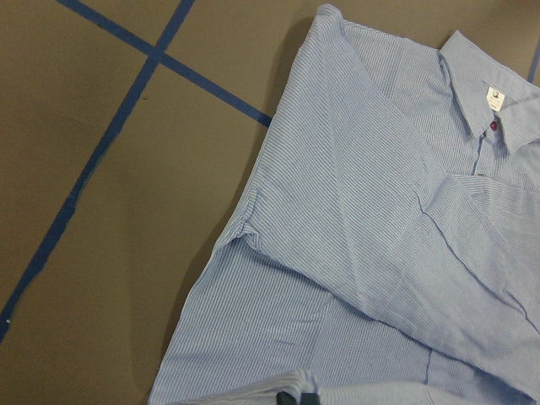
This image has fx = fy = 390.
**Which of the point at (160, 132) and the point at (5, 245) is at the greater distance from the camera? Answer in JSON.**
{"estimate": "point at (160, 132)"}

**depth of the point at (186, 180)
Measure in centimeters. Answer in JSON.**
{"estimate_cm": 33.4}

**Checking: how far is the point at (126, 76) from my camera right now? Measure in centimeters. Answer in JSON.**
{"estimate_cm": 32.4}

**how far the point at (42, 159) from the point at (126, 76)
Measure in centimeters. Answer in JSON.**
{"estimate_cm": 9.4}

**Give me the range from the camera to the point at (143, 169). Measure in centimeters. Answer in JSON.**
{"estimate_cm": 32.3}

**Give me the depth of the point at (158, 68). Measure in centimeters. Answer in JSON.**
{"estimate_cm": 33.3}

